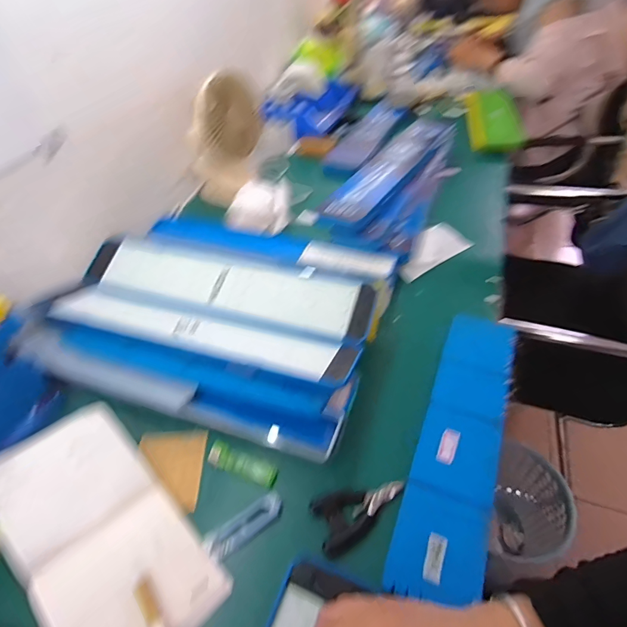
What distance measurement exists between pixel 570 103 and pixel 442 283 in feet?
3.888

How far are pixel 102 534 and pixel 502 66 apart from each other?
1.653m

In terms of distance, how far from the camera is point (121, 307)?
1.839 ft

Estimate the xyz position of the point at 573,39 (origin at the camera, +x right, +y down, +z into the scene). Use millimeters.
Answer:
(795, -839, 1215)

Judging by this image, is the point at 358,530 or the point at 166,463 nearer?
the point at 358,530

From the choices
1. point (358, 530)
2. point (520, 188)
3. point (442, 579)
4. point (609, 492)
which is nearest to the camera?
point (442, 579)

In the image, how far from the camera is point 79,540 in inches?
14.51

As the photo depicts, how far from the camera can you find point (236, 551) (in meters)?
0.376

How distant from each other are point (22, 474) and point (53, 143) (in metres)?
0.395

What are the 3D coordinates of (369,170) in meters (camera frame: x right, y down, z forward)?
(0.107, -0.273, 0.760)

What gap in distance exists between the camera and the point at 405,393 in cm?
48.4

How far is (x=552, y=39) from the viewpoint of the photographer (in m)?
1.223

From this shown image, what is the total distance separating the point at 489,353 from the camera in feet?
1.690

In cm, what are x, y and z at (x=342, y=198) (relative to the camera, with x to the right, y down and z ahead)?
(5.1, -20.3, 69.9)

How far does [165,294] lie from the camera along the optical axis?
1.945ft

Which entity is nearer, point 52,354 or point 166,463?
point 166,463

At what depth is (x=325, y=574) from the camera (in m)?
0.355

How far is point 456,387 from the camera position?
48.5 cm

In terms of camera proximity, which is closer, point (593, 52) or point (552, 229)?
point (593, 52)

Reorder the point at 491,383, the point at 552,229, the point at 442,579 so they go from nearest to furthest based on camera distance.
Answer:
the point at 442,579 < the point at 491,383 < the point at 552,229

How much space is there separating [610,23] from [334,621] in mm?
1919

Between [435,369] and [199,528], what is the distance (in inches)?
12.93

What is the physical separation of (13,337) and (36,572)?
257mm
